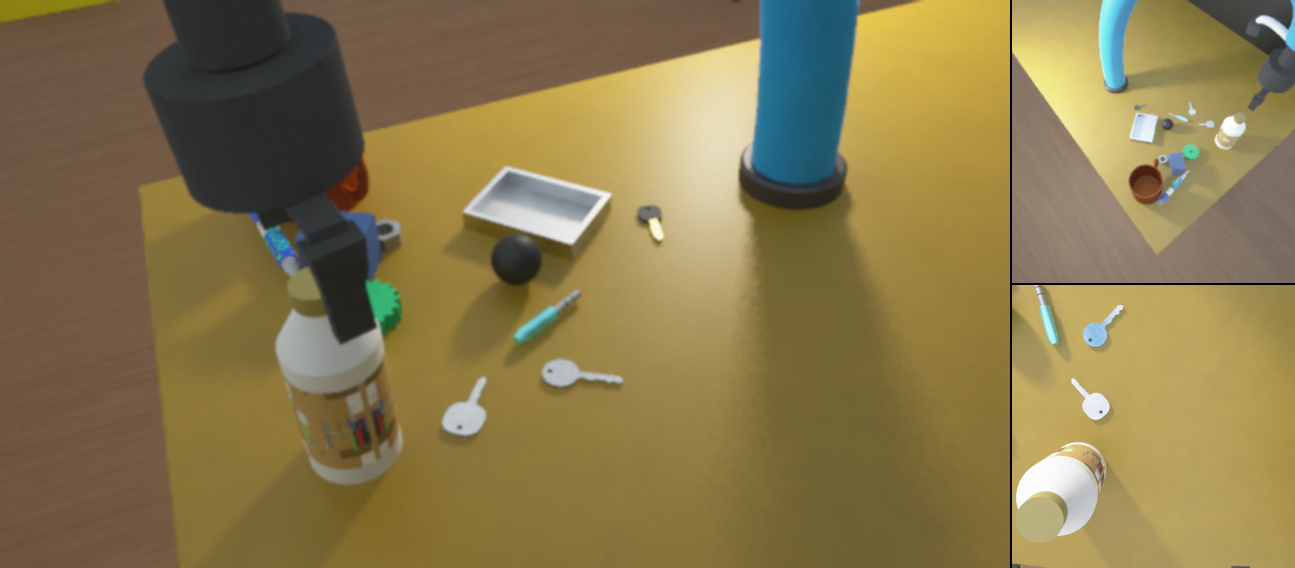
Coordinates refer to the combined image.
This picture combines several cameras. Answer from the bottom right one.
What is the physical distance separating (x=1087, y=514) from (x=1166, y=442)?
0.14 metres

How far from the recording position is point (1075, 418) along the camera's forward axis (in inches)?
12.65

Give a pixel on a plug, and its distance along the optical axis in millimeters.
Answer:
(1047, 317), 300 millimeters

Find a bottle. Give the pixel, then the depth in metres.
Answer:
(1060,492), 0.202 metres

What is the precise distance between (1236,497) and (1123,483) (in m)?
0.13

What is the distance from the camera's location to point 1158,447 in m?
0.33

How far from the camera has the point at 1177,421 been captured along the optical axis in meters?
0.33

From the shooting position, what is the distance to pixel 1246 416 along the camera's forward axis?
13.29 inches

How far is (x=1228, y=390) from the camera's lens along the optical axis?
33.3cm

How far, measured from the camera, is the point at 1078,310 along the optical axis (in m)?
0.31

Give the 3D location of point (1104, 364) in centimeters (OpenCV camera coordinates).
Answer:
(-5.4, -6.9, 31.9)

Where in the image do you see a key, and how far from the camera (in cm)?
(1093, 403), 31.9 cm

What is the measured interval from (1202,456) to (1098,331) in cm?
18.1

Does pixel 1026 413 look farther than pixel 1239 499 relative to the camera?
No

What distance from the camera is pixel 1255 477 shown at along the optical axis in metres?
0.34

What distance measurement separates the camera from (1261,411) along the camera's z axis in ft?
1.11

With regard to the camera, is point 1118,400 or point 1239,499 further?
point 1239,499

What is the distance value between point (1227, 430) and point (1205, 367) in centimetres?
7.7

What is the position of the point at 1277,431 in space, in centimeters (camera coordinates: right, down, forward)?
(14.5, 0.7, 34.2)
